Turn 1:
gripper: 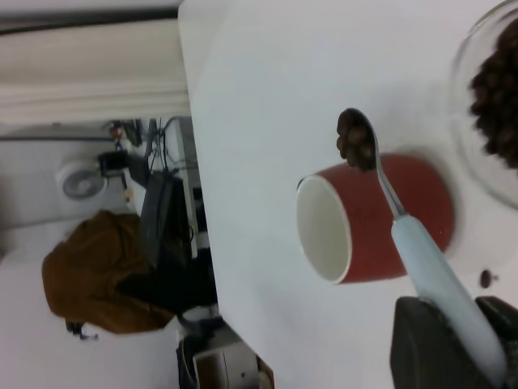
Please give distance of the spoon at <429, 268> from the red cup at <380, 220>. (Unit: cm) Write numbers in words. nineteen centimetres
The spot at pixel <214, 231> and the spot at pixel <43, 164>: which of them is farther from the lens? the spot at pixel <43, 164>
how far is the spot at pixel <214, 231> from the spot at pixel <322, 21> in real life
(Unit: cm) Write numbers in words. fifty-two centimetres
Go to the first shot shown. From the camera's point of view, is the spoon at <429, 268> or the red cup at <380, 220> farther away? the red cup
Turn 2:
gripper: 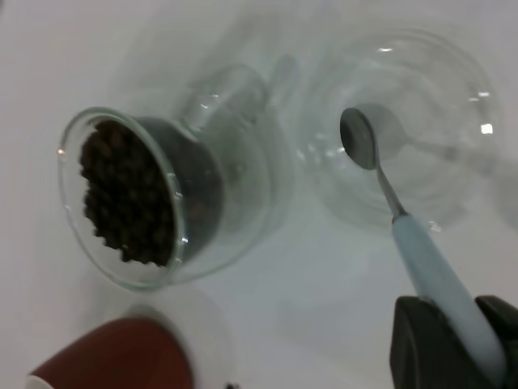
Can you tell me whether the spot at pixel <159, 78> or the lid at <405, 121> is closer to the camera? the lid at <405, 121>
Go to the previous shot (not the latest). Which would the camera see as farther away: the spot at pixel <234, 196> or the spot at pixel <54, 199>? the spot at pixel <54, 199>
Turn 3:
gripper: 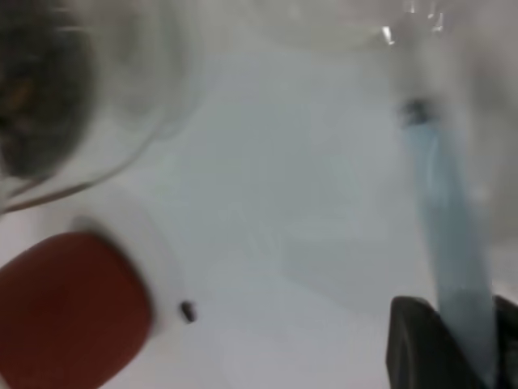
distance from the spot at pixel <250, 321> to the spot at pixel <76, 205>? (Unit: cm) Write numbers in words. fourteen centimetres
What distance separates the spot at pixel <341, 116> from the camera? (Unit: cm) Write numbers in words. sixteen centimetres
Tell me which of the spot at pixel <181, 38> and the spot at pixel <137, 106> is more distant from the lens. the spot at pixel <137, 106>
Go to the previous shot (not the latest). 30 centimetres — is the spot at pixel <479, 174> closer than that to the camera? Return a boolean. true
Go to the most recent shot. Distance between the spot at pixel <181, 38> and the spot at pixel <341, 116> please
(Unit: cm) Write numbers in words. seven centimetres
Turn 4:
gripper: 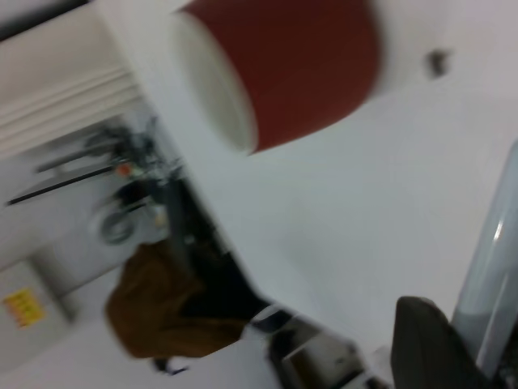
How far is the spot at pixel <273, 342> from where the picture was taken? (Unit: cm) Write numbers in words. two hundred eighty-six centimetres
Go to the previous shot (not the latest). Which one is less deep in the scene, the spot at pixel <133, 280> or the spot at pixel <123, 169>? the spot at pixel <123, 169>
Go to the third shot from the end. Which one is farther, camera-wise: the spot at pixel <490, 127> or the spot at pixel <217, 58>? the spot at pixel <217, 58>
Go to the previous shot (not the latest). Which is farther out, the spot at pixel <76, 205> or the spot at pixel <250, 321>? the spot at pixel <76, 205>
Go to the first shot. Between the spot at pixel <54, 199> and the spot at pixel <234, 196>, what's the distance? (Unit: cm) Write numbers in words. two hundred forty-six centimetres
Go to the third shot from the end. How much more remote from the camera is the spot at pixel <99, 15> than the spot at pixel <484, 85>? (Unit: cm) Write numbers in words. twelve centimetres
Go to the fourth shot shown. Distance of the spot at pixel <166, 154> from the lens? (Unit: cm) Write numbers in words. one hundred forty centimetres
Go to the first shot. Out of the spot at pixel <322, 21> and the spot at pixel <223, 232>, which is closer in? the spot at pixel <322, 21>
